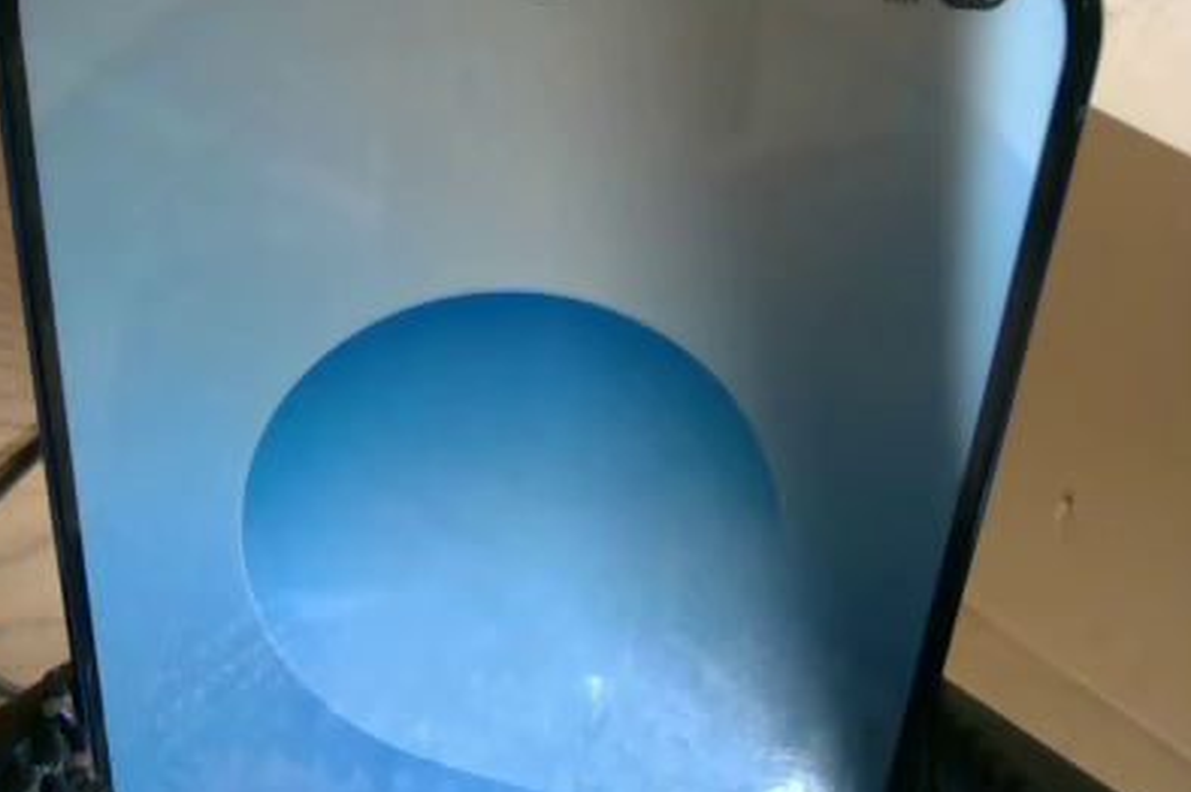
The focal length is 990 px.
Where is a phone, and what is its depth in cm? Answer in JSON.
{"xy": [539, 173], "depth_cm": 7.1}
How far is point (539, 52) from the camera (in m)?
0.07
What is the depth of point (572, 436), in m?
0.08
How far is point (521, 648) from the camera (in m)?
0.08
